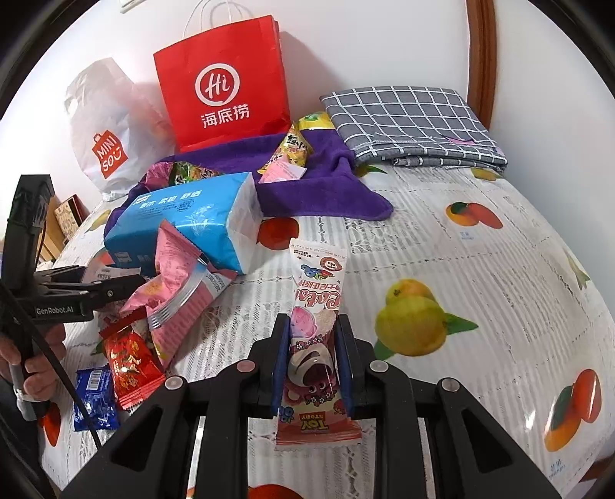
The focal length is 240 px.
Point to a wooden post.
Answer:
(479,57)

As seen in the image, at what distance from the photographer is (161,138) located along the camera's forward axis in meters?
0.365

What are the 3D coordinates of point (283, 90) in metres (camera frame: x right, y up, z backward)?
(-0.052, 0.300, -0.333)

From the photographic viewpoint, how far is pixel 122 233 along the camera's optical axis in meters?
0.169

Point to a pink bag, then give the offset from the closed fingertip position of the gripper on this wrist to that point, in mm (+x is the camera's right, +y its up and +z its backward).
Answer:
(181,284), offset (-87, 21, -7)

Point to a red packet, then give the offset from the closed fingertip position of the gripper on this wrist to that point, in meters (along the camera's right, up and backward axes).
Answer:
[130, 368], offset (-0.125, -0.036, 0.017)

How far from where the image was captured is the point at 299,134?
30.1 centimetres

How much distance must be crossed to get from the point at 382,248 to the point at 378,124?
276mm

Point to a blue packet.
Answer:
[94, 399]

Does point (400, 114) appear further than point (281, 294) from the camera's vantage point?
Yes

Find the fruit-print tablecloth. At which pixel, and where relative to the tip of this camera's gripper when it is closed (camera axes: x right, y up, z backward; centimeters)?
[480, 276], offset (14.6, 2.3, -4.0)

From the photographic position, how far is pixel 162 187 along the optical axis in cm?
27.7

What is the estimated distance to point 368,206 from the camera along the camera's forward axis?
9.04 inches

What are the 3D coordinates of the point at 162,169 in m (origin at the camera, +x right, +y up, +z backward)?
(-0.225, 0.136, -0.282)

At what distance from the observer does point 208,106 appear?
0.330 meters

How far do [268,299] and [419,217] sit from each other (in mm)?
175

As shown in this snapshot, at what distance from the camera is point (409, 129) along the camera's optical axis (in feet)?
1.149

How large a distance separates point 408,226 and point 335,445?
0.668ft

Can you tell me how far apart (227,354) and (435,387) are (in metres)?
0.129

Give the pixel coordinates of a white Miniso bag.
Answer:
(111, 127)

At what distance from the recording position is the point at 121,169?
0.342 m

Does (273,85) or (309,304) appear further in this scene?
(273,85)

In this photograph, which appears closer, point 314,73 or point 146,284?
point 146,284
